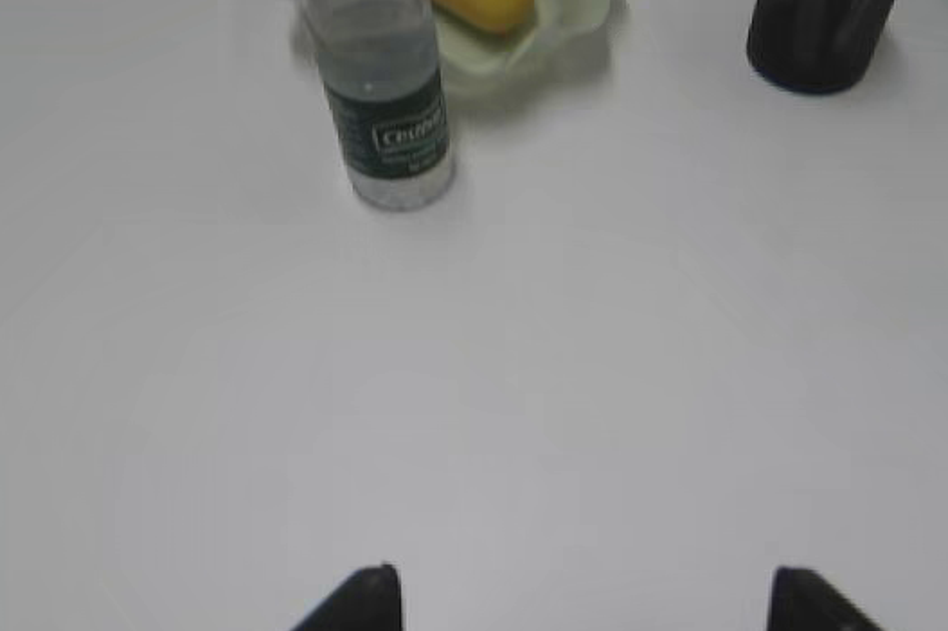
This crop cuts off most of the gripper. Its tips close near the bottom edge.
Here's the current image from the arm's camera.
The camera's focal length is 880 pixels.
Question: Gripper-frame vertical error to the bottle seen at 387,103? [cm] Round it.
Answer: Up by 5 cm

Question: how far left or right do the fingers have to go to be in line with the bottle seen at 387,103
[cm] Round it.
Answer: Left by 9 cm

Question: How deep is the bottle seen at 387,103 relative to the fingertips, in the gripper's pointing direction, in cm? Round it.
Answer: ~35 cm

